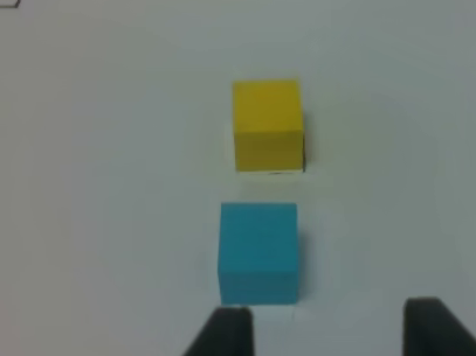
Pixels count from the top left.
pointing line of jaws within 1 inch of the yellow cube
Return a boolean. False
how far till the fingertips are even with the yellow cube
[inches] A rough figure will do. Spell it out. Eleven inches
